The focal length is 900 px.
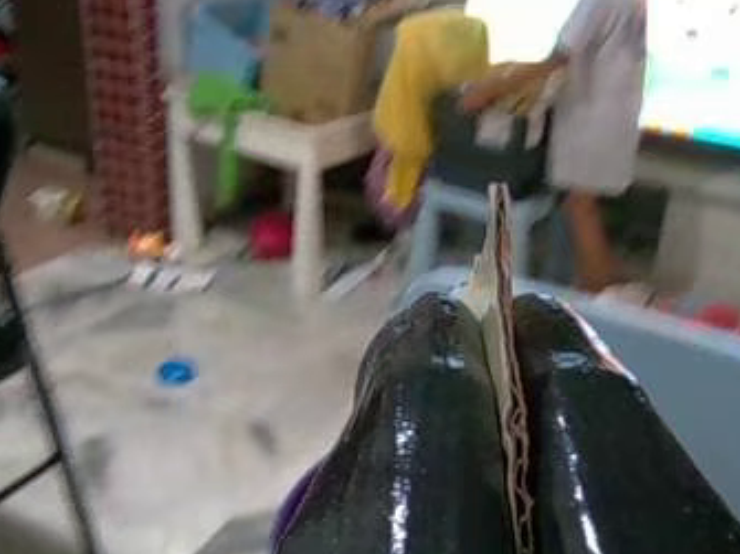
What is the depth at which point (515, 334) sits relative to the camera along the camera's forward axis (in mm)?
80

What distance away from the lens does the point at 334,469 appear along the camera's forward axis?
6.8cm

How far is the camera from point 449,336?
0.08 m

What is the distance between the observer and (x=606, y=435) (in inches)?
2.61

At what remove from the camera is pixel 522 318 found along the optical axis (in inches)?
3.26

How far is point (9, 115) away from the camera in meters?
1.01

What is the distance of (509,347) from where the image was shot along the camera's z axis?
0.259 ft
